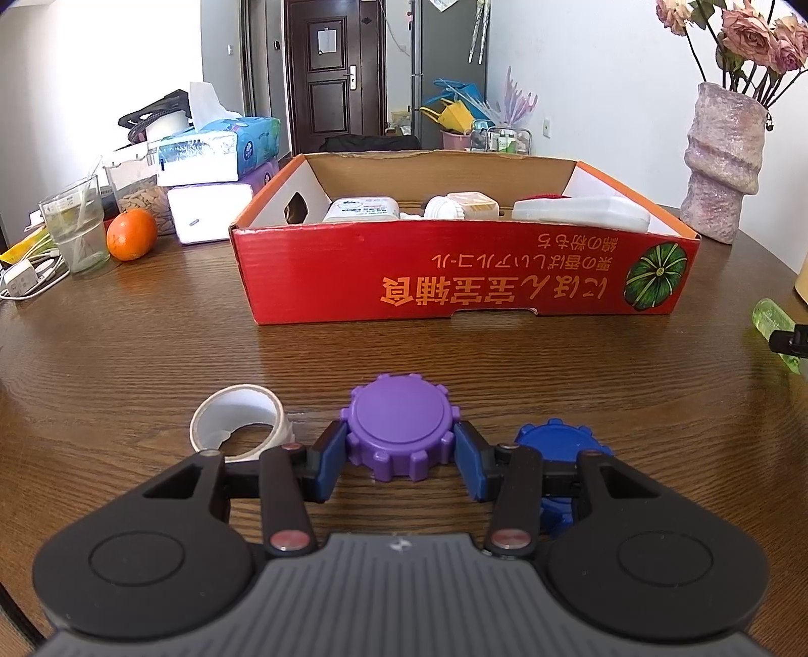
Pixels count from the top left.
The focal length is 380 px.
Distance from the printed green pumpkin seen at (656, 277) to the purple plastic gear-edged lid seen at (401, 427)? -> roughly 21 cm
How wide is the purple plastic gear-edged lid seen at (401, 427), for grasping purposes? -> roughly 4 cm
Check which of the printed green pumpkin and the purple plastic gear-edged lid seen at (401, 427) is farther from the camera. -> the printed green pumpkin
Tell me which of the blue gear-edged lid seen at (558, 444) and the brown wooden tabletop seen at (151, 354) is more distant from the lens. -> the brown wooden tabletop
